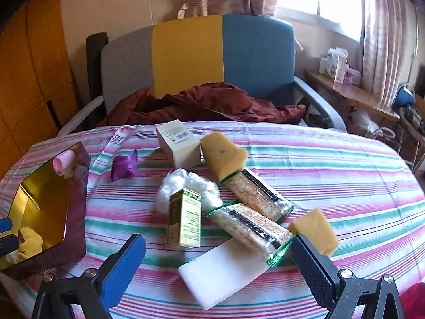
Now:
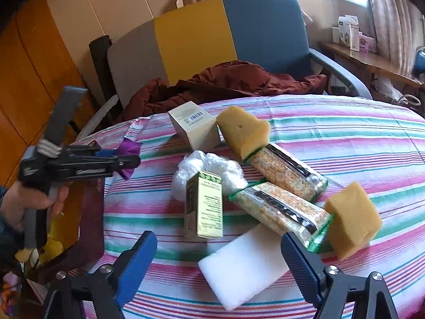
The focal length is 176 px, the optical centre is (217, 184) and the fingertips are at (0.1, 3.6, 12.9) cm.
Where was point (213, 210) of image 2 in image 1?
[193, 224]
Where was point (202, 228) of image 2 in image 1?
[183, 238]
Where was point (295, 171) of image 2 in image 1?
[265, 195]
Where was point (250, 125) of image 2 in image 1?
[230, 152]
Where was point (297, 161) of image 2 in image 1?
[268, 186]
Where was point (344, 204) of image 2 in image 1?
[306, 226]
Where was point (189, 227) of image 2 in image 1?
[171, 236]
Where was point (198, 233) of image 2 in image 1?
[180, 242]
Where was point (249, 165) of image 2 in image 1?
[225, 186]
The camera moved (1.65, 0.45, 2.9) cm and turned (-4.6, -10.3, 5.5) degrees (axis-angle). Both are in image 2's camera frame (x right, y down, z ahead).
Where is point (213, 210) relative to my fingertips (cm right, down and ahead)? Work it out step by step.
In image 1: (193, 224)
Lens distortion: small
Corrected for the turn = (193, 224) rotated by (4.6, 10.3, -5.5) degrees = (228, 210)
Disparity in x = 228 − 213 = 15 px
Pixels from centre = 228 − 217 = 11 px
Depth = (focal length × move right − pixels from centre × move ahead) ÷ disparity = (176 × 1.65 − 11 × 2.9) ÷ 15 = (290.4 − 31.9) ÷ 15 = 258.5 ÷ 15 = 17.2 cm
Right of the camera = (x − centre x) × depth ÷ focal length = (213 − 217) × 17.2 ÷ 176 = -0.4 cm
Down from the camera = (y − centre y) × depth ÷ focal length = (210 − 184) × 17.2 ÷ 176 = 2.5 cm
From the fingertips = (right, down, depth) − fingertips = (-0.4, 2.5, 17.2) − (0.1, 3.6, 12.9) = (-0.5, -1.1, 4.3) cm
Is that point where the fingertips would close? no
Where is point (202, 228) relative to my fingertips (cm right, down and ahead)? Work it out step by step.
In image 1: (183, 238)
Lens distortion: too large to triangulate
Depth by eye ≈ 16.3 cm
Right of the camera = (x − centre x) × depth ÷ focal length = (202 − 217) × 16.3 ÷ 176 = -1.4 cm
Down from the camera = (y − centre y) × depth ÷ focal length = (228 − 184) × 16.3 ÷ 176 = 4.1 cm
From the fingertips = (right, down, depth) − fingertips = (-1.4, 4.1, 16.3) − (0.1, 3.6, 12.9) = (-1.5, 0.5, 3.4) cm
Is that point where the fingertips would close? no
